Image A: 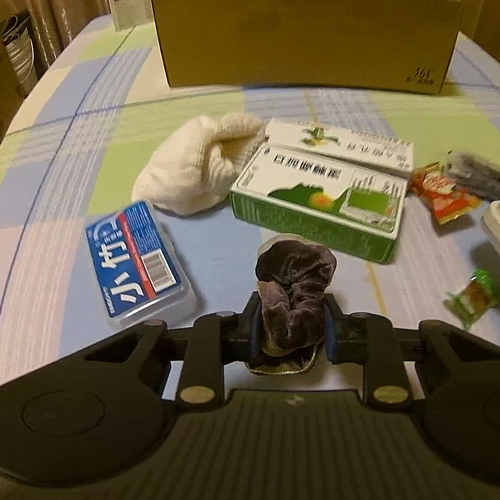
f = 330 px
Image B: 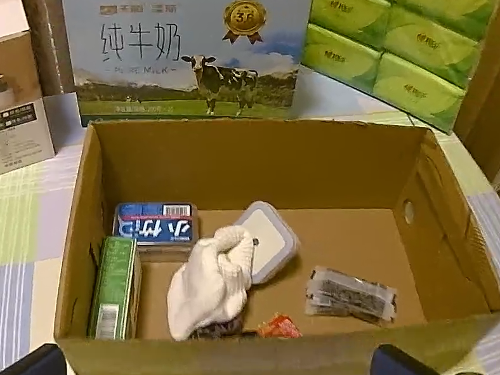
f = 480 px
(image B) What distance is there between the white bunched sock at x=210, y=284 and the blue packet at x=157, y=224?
10.1 centimeters.
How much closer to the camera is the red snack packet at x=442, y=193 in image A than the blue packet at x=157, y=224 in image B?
22.6 centimeters.
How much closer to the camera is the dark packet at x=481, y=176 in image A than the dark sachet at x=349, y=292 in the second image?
18.9 centimeters.
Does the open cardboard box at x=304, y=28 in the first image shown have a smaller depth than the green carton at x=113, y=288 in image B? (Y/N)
Y.
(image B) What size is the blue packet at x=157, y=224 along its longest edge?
8.1 centimeters.
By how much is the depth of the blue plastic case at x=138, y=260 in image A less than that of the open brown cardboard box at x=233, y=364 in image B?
14.7 centimeters.
